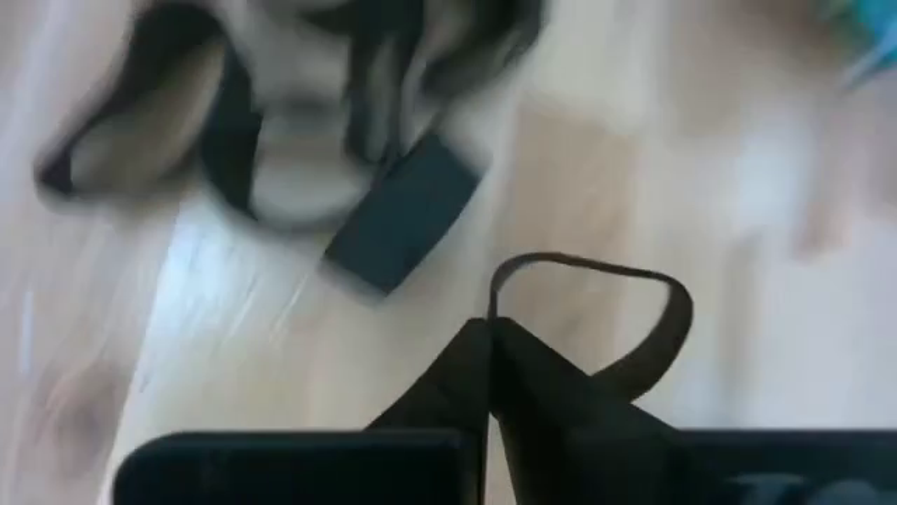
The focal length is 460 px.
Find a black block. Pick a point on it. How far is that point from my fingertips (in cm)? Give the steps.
Where the fingertips would meet: at (493, 336), depth ≈ 11.0 cm
Black block: at (407, 211), depth ≈ 12.4 cm
Forward = object depth − fingertip depth = 12.4 − 11.0 = 1.4 cm
Right of the fingertips ≈ -2.2 cm
Down from the fingertips ≈ -3.2 cm
Straight-line distance = √(forward² + right² + down²) = √(1.4² + (-2.2)² + (-3.2)²) = 4.1 cm
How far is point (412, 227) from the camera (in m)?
0.12
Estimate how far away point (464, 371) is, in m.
0.08
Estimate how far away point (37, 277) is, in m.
0.12
